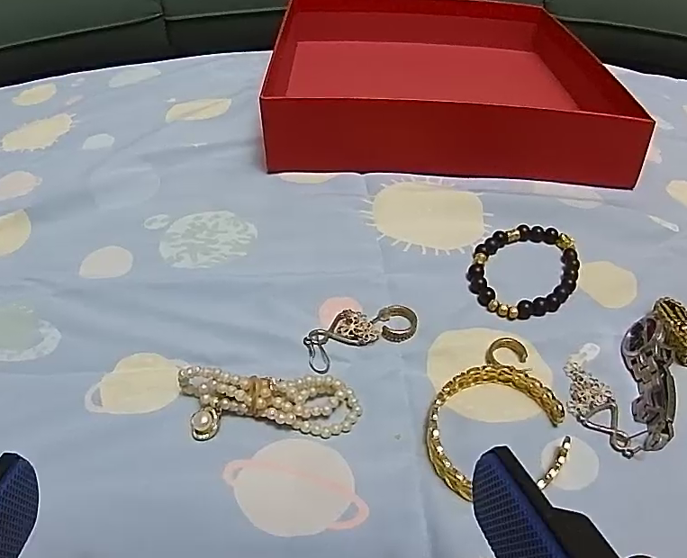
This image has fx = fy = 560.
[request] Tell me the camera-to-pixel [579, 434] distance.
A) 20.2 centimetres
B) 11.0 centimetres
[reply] A
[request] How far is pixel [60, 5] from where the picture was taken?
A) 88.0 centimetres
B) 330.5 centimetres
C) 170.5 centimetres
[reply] A
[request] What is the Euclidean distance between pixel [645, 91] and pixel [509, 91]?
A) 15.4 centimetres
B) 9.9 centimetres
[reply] A
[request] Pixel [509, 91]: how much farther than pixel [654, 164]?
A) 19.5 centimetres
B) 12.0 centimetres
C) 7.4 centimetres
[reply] C
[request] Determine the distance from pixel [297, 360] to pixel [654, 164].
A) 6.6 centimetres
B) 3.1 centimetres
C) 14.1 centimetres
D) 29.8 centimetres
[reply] D
